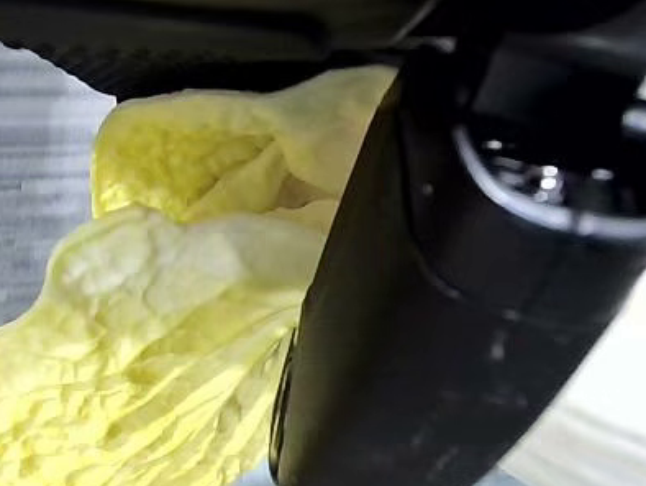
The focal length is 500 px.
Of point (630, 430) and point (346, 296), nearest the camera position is point (346, 296).
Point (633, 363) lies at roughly 9 centimetres from the camera.
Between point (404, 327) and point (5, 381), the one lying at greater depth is point (5, 381).
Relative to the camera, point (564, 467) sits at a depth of 10 centimetres.
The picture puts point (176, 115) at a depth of 9 centimetres.
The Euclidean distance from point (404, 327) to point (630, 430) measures 6 centimetres.
